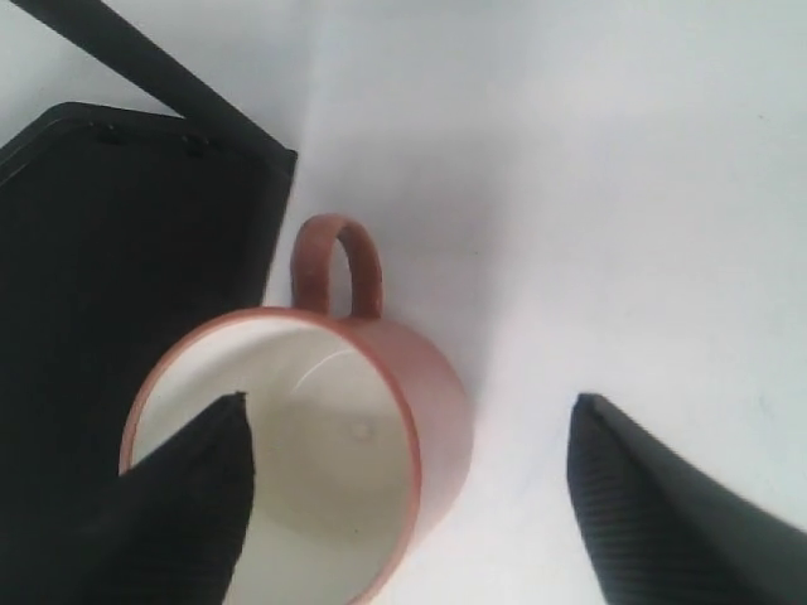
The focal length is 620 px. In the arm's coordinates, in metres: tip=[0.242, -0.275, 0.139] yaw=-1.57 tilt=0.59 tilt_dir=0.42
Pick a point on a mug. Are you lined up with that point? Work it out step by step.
Mug: pixel (435, 403)
Spot straight below the gripper: (488, 412)
Gap right in the picture ≈ -0.008 m
Gap up in the picture ≈ 0.005 m
Picture right, in the arm's axes = (cos(yaw), sin(yaw)) = (cos(-1.57), sin(-1.57)) = (0.001, -1.000)
Picture up, in the arm's axes = (-sin(yaw), cos(yaw)) = (1.000, 0.001)
Move = gap right * picture right + gap up * picture up = -0.008 * (0.001, -1.000) + 0.005 * (1.000, 0.001) = (0.005, 0.008) m
New position = tip + move = (0.242, -0.275) + (0.005, 0.008) = (0.247, -0.267) m
Distance to move = sqrt(0.005^2 + 0.008^2) = 0.009 m
Lined up (within 0.02 m)? 0.009 < 0.02, so yes
